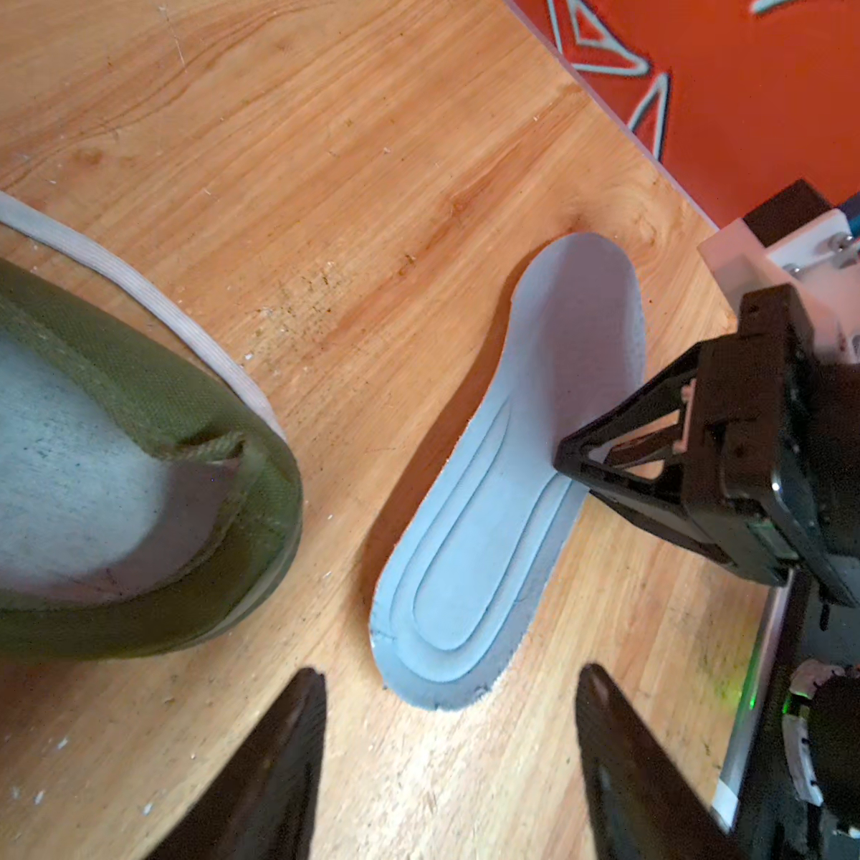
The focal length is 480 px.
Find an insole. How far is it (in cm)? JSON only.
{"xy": [466, 571], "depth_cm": 20.3}
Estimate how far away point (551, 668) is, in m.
0.21
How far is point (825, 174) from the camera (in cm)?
35.5
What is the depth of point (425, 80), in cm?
27.0
